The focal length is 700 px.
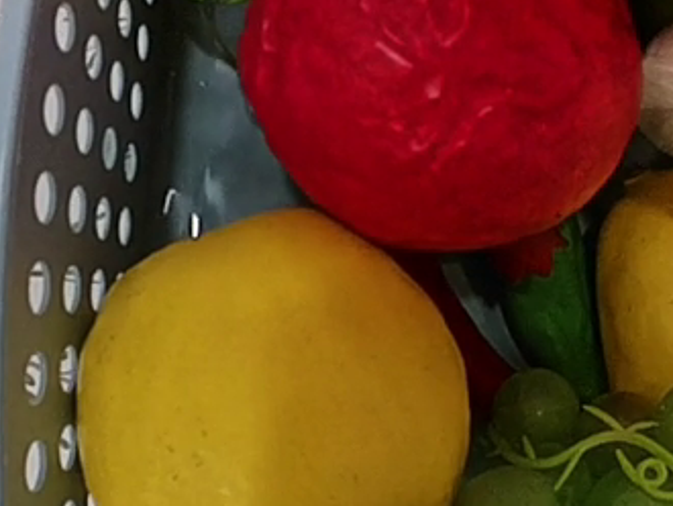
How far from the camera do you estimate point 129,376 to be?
0.340ft

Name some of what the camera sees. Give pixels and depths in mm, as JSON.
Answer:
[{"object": "basket wall", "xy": [56, 254], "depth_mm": 112}]

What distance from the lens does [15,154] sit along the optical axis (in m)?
0.095

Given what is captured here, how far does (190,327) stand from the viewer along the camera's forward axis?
0.104 metres

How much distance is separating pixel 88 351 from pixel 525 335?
0.099m

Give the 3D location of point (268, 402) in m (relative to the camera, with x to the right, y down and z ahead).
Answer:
(-0.010, 0.022, 0.100)

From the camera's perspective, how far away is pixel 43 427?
107 millimetres

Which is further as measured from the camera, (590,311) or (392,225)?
(590,311)

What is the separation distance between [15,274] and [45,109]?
0.029 meters

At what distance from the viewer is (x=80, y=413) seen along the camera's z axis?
114mm

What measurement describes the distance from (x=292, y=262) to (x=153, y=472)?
0.039 m

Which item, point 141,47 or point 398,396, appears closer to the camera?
point 398,396

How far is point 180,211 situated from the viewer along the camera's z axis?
6.93 inches

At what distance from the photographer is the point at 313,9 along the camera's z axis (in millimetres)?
102

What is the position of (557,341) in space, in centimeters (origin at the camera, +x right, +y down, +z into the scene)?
(5.1, 2.0, 15.5)

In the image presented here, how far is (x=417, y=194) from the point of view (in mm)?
106
